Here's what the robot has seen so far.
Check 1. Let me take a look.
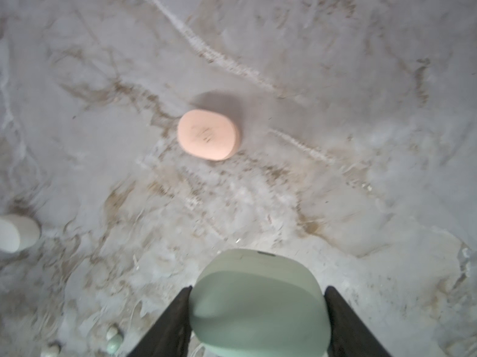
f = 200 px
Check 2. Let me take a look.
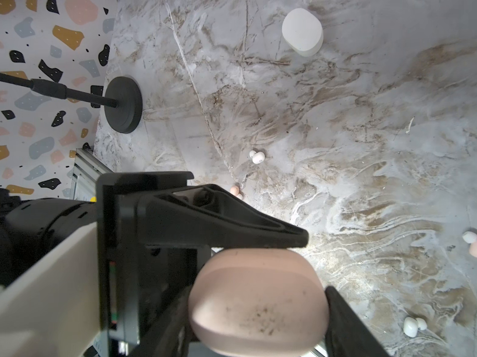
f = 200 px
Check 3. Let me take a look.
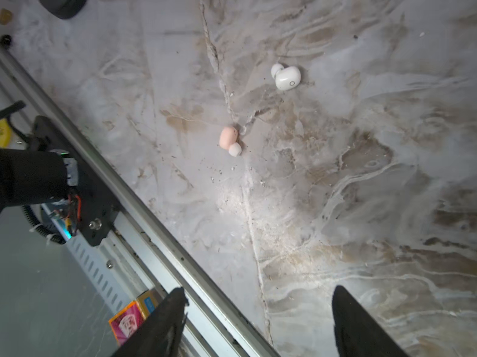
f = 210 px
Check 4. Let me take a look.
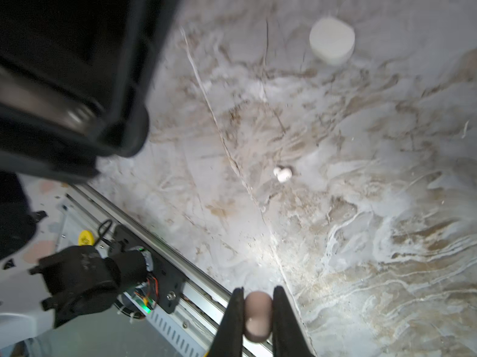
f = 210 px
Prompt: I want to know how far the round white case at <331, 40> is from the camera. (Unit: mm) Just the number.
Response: 258

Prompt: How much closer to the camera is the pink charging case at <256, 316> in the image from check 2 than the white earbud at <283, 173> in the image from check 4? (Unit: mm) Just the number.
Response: 205

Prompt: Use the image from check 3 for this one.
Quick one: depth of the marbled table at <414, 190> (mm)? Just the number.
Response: 151

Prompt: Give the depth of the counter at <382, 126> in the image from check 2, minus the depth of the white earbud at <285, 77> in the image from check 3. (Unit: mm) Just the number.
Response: 94

